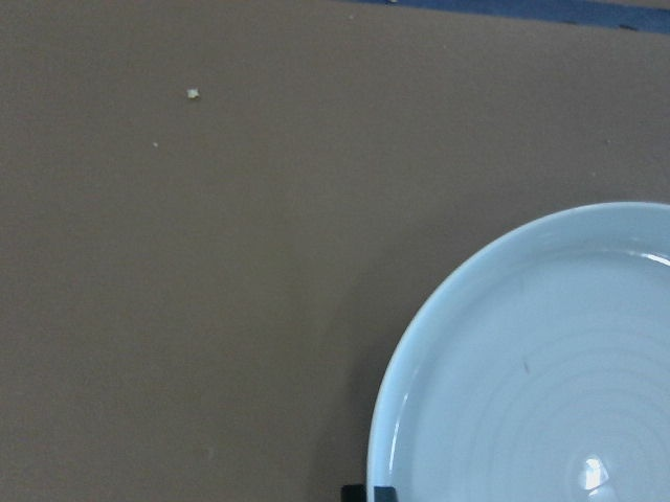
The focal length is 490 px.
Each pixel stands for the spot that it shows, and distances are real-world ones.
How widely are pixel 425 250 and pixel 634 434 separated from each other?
92 millimetres

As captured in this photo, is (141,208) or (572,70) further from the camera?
(572,70)

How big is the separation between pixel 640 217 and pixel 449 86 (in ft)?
0.26

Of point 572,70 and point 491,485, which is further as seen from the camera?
point 572,70

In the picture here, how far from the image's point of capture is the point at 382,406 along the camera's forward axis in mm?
158

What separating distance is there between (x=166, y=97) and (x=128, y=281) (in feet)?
0.20

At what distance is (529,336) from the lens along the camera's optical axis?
0.16 m

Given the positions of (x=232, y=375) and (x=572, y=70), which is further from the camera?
(x=572, y=70)

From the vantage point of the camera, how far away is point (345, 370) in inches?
6.41

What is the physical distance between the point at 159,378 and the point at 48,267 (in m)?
0.05

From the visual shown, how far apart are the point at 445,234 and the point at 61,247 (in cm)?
12.7

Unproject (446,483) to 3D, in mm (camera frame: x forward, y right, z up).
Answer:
(156, 36, -74)

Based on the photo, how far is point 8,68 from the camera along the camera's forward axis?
0.16 meters

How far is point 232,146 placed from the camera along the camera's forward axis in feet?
0.54

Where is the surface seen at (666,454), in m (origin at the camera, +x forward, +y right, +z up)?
(0.161, 0.110, -0.067)

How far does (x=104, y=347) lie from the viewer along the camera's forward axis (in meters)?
0.15

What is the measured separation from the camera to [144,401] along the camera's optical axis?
155mm

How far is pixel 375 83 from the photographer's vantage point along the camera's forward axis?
6.70 inches

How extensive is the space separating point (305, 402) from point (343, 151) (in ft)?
0.28

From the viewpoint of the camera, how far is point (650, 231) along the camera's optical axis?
6.51 inches

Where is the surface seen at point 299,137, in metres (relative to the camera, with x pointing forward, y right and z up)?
(0.166, -0.012, 0.040)
